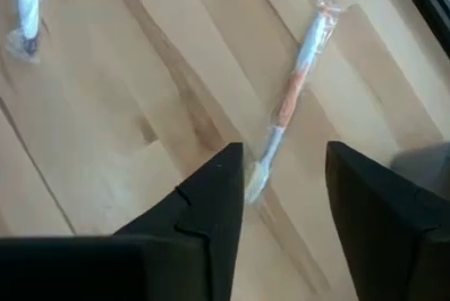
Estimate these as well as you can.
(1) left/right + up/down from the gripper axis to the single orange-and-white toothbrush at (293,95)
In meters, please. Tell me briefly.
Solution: The gripper should go 0.019 m right and 0.053 m down.
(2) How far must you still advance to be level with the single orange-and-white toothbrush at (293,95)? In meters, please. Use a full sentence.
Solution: Depth-wise, along the approach, the single orange-and-white toothbrush at (293,95) lies in front of the fingers by 0.199 m.
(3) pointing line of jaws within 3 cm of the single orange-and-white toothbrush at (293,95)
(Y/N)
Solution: N
